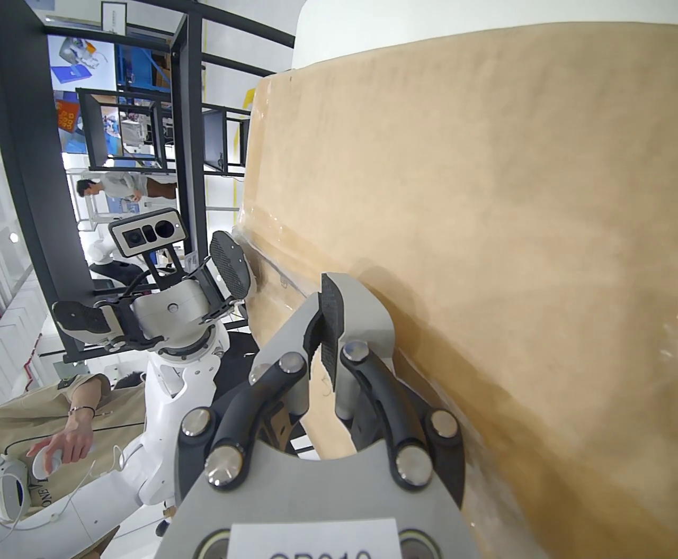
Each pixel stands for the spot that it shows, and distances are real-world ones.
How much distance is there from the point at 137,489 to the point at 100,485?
0.063 m

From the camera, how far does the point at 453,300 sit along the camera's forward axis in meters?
0.084

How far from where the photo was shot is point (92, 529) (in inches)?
13.85

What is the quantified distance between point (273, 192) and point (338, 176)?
8.0cm

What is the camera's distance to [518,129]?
7.2cm

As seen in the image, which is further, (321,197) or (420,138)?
(321,197)

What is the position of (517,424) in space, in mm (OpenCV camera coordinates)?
(63, 50, 83)

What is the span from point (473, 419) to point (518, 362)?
0.028 m

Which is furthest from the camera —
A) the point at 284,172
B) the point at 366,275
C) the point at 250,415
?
the point at 284,172

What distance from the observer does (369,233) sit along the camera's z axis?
0.352 feet

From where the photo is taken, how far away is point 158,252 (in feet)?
0.848

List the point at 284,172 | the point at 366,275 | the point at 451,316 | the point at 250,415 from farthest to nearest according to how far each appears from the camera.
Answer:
the point at 284,172, the point at 366,275, the point at 451,316, the point at 250,415

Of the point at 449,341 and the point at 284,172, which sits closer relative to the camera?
the point at 449,341

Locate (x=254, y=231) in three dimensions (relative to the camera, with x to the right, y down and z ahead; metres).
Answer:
(-0.063, -0.037, 0.208)

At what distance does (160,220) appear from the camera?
0.829 feet

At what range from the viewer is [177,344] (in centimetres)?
24.1

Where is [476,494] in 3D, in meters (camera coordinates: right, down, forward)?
(0.054, 0.081, 0.090)

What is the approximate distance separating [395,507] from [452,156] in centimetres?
10.0

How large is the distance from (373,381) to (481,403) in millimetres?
49

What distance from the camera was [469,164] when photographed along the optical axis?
84 mm

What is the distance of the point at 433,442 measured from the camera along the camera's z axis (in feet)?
0.199

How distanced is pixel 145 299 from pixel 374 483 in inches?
9.20

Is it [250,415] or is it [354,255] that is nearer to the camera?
[250,415]
